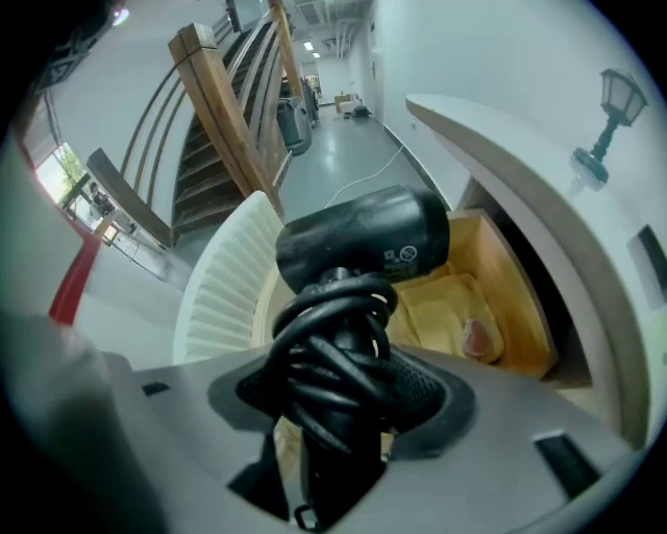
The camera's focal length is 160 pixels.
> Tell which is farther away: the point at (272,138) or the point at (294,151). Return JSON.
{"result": "point at (294,151)"}
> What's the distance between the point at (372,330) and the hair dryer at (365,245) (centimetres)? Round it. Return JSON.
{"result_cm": 5}
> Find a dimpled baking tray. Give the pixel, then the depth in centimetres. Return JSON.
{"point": null, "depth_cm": null}
